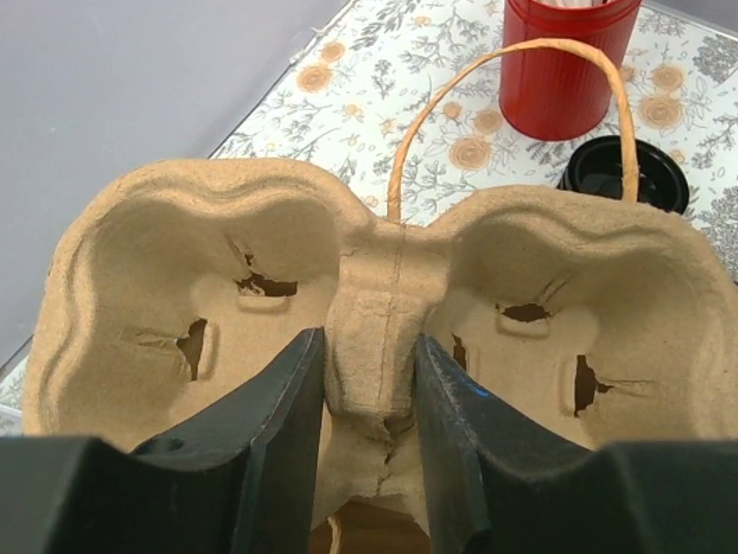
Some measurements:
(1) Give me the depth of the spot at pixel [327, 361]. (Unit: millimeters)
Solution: 139 mm
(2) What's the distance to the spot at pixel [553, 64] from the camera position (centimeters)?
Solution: 43.6 cm
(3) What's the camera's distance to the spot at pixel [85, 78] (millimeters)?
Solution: 467 mm
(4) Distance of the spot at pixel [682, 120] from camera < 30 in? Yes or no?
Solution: Yes
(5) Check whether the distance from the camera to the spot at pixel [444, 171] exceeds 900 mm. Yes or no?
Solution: No
